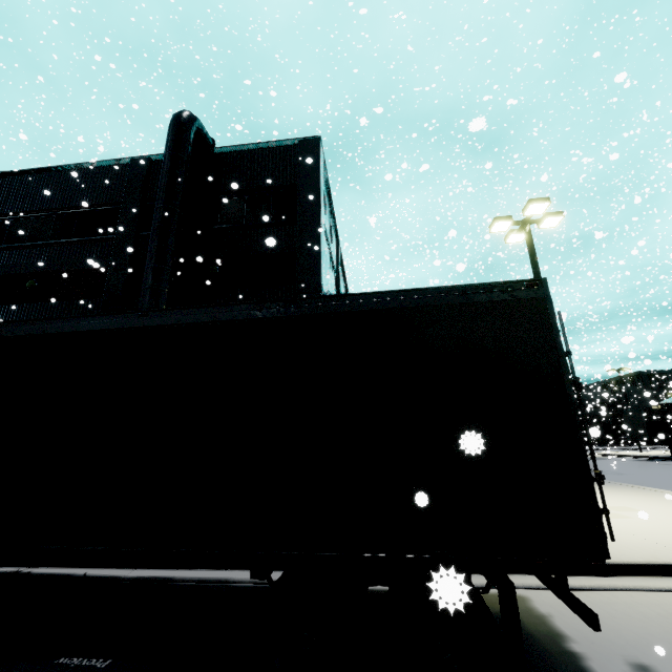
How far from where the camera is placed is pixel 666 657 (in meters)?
3.60

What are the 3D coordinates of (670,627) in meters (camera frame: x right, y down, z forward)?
(4.16, 3.62, 4.18)

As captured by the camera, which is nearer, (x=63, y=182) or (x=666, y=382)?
(x=63, y=182)

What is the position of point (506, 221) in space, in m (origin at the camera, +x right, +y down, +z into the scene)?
(6.30, -4.25, 12.41)

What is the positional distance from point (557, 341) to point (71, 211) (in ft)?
64.3

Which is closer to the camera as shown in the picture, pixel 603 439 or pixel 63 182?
pixel 63 182

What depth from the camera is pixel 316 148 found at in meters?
14.7

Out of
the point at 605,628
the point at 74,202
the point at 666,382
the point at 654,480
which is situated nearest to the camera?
the point at 605,628

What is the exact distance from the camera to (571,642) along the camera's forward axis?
392 cm

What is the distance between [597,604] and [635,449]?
64.3 m

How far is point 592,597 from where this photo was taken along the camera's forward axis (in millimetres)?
4980

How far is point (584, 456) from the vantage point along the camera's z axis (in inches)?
126

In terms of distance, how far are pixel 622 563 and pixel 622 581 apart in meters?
0.34

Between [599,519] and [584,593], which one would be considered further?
[584,593]

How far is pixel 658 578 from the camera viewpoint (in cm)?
546

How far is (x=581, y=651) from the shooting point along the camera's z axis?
3756 mm

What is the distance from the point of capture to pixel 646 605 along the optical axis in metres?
4.73

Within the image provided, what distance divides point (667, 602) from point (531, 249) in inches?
412

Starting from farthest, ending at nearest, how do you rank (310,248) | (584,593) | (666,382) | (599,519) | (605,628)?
(666,382), (310,248), (584,593), (605,628), (599,519)

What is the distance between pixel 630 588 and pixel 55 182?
2388 centimetres

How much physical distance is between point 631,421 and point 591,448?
3786 centimetres

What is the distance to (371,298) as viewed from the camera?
404 centimetres

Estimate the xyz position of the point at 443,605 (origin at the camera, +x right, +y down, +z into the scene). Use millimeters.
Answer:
(461, 1155, 1440)
